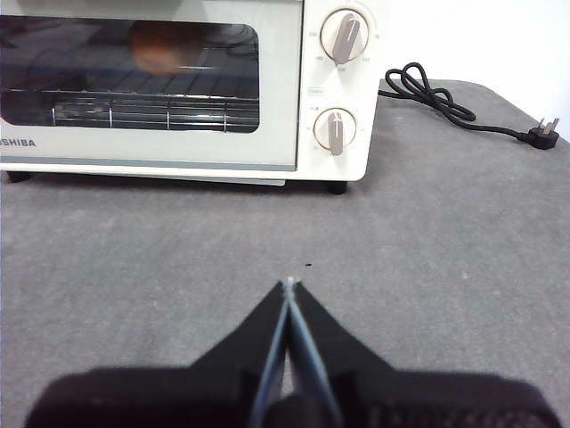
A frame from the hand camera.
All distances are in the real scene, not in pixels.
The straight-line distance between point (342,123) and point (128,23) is 18.3 cm.
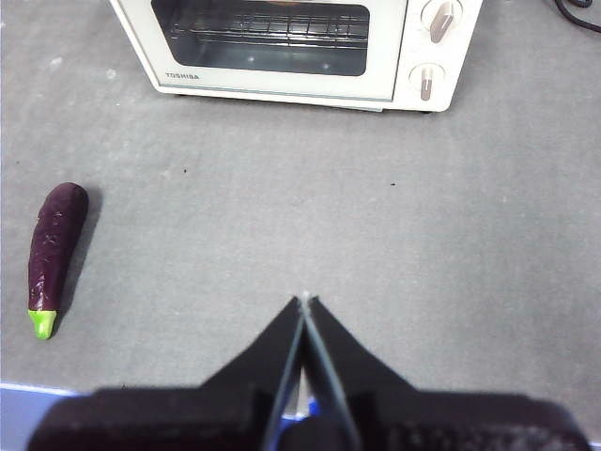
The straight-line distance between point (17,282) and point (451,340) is 45.4 cm.
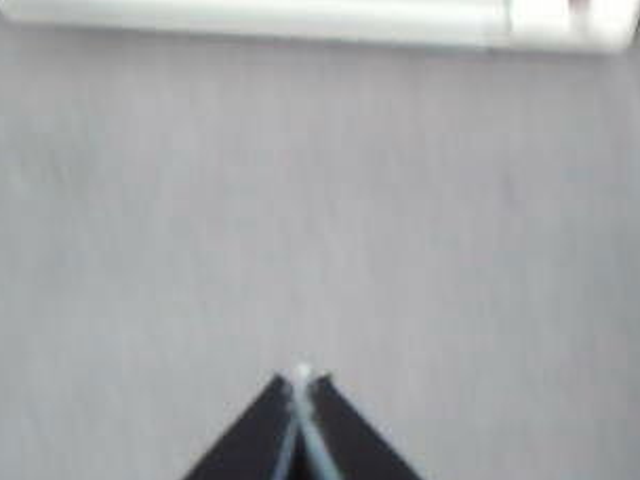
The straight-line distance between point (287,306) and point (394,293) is 5.5 cm.
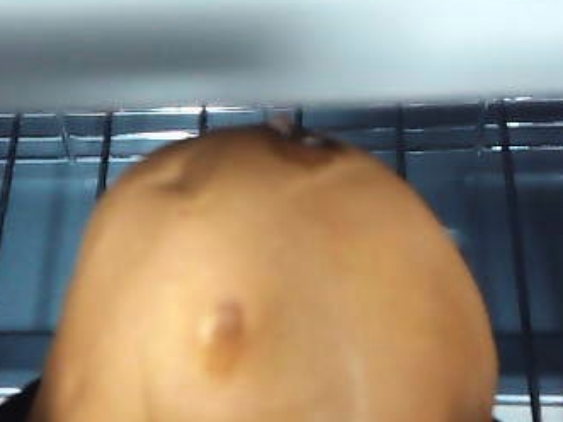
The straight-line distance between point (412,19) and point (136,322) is 4.3 cm.
